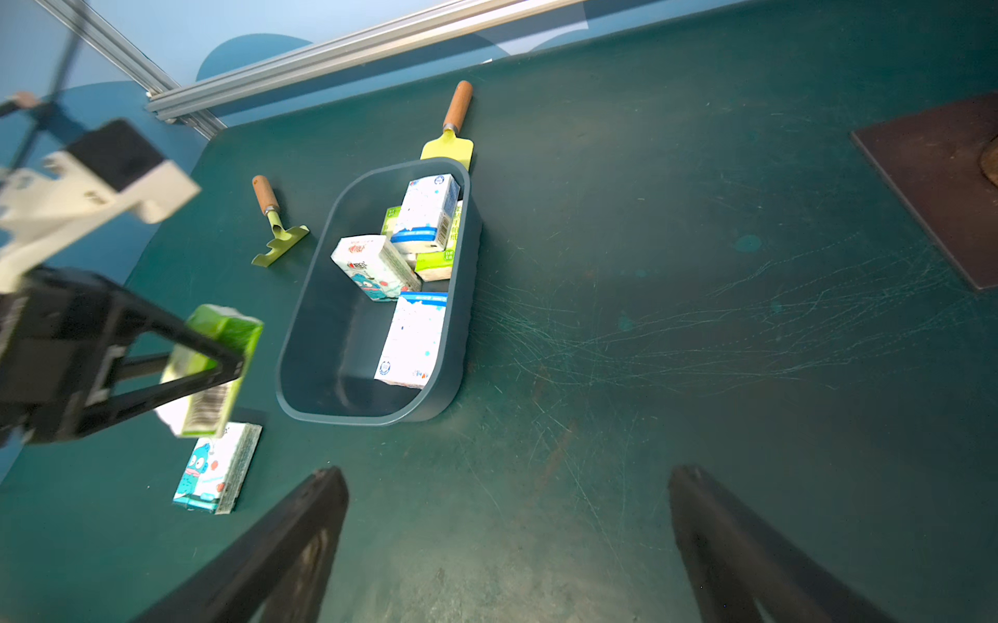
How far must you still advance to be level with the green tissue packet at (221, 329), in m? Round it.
~0.13 meters

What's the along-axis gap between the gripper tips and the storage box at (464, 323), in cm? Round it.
~21 centimeters

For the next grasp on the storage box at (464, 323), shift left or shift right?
left

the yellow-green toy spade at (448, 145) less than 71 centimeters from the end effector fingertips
yes

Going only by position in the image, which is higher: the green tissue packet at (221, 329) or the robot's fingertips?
the green tissue packet at (221, 329)

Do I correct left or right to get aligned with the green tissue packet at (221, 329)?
left

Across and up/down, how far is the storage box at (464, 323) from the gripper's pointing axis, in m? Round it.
0.03 meters left; 0.08 meters down

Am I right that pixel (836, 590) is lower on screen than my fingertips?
yes

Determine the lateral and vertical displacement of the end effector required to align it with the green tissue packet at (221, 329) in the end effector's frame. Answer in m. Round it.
0.18 meters left; 0.03 meters down

